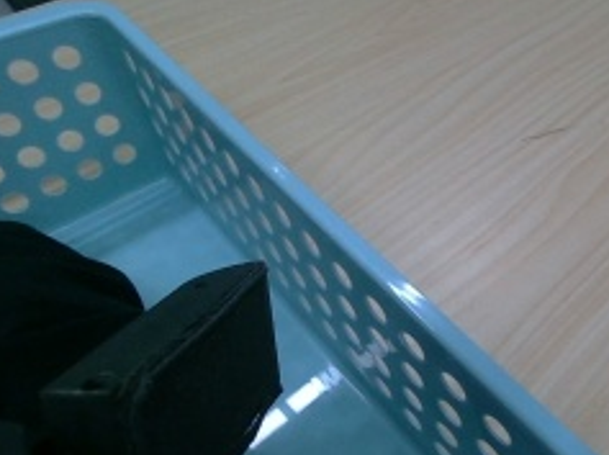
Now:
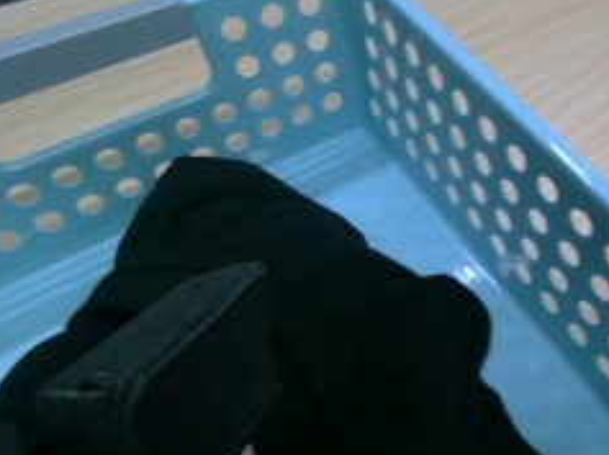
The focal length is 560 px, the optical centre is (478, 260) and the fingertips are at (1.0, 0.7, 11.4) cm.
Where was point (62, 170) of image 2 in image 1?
out of view
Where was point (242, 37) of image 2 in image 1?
out of view
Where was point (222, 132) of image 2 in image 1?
out of view
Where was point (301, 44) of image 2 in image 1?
[69, 98]
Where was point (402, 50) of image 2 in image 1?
[162, 99]
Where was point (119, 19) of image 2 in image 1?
out of view
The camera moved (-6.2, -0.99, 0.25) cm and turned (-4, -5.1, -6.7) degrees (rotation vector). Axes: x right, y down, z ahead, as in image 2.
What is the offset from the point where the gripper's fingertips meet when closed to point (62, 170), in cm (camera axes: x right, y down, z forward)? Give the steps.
Match in image 1: out of view, so can't triangulate
Estimated depth ≈ 20.2 cm
Right of the camera ≈ -15.2 cm
Down from the camera ≈ -3.3 cm
From the fingertips = (right, down, depth) - fingertips = (-15.2, -3.3, 20.2) - (1.0, 0.7, 11.4) = (-16.2, -4.0, 8.8) cm
Between the fingers? no
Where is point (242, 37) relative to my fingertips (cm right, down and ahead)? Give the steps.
Match in image 1: out of view, so can't triangulate
Estimated depth ≈ 21.0 cm
Right of the camera = (x - centre x) × depth / focal length = (242 - 478) × 21.0 / 560 = -8.8 cm
Down from the camera = (y - centre y) × depth / focal length = (37 - 260) × 21.0 / 560 = -8.4 cm
From the fingertips = (right, down, depth) - fingertips = (-8.8, -8.4, 21.0) - (1.0, 0.7, 11.4) = (-9.8, -9.1, 9.6) cm
Between the fingers? no
